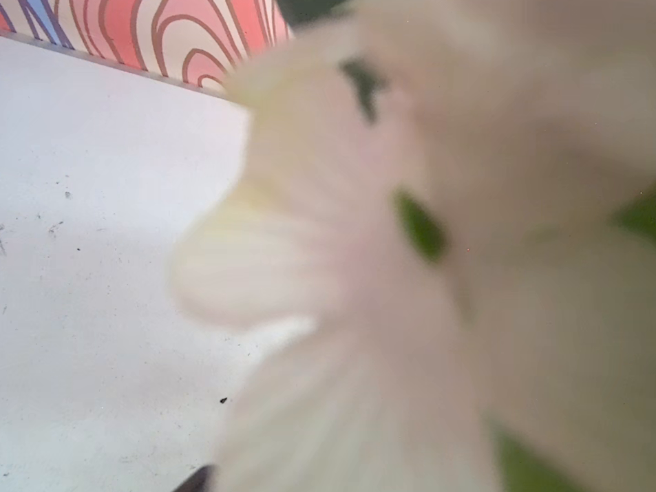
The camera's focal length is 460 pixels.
[INFO] depth of point [151, 254]: 358 mm
[INFO] distance point [182, 474] to point [162, 5]: 399 mm
[INFO] depth at point [110, 185]: 387 mm
[INFO] more remote of point [162, 5] and point [186, 405]: point [162, 5]
[INFO] d(point [110, 185], point [39, 431]): 173 mm
[INFO] sensor-to-point [39, 431] distance: 268 mm
[INFO] point [114, 93] depth estimate: 459 mm
